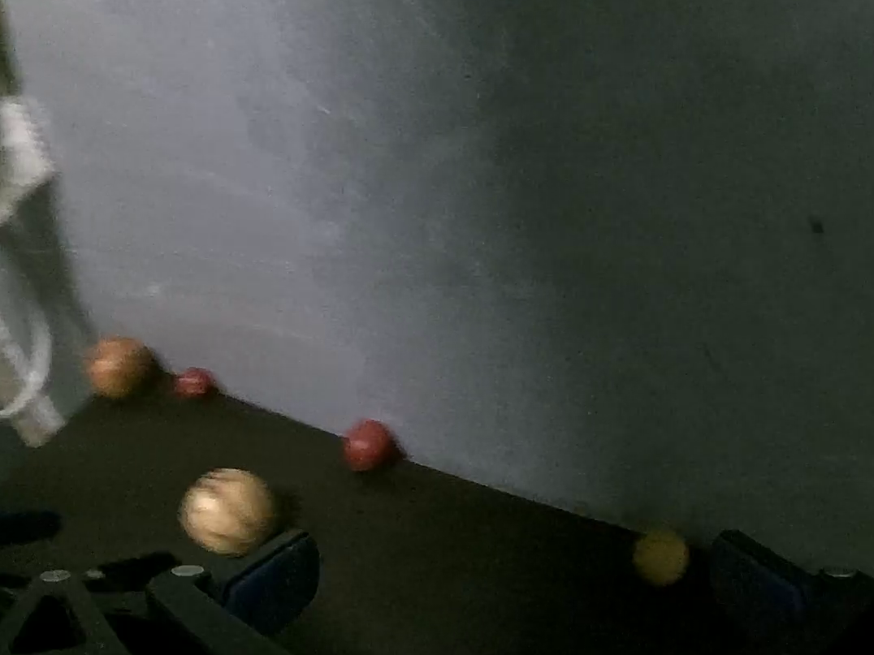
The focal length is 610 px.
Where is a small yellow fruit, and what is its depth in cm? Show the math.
Location: (659, 558)
Edge pixels: (632, 558), (690, 558)
Size in the image = 690 - 632 = 58 px
True size ≈ 2.7 cm
Distance = focal length · true size / size in the image = 610 · 2.7 / 58 = 28.4 cm
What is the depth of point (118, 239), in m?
0.422
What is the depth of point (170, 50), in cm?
25.4
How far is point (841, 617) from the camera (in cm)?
7.3
